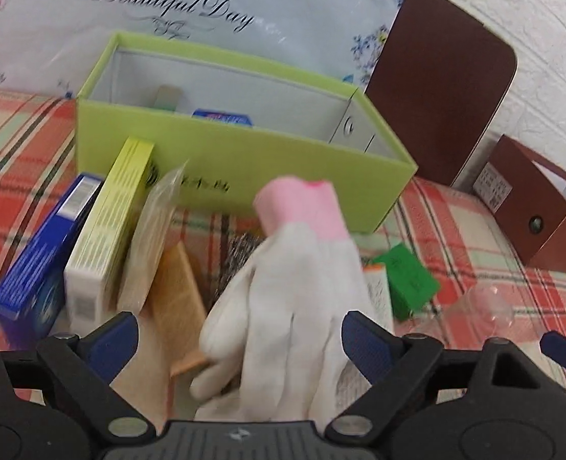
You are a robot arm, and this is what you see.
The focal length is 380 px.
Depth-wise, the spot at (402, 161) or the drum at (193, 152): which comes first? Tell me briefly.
I can't find the drum in this picture.
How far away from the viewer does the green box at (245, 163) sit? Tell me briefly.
The depth of the green box at (245, 163) is 28.7 centimeters.
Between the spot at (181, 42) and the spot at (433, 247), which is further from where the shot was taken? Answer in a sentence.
Given the spot at (433, 247) and the spot at (181, 42), the farther one from the lens is the spot at (433, 247).
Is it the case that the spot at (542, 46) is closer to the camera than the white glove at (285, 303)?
No
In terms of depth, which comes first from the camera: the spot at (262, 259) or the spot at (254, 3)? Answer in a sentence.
Between the spot at (262, 259) and the spot at (254, 3), the one more in the foreground is the spot at (262, 259).
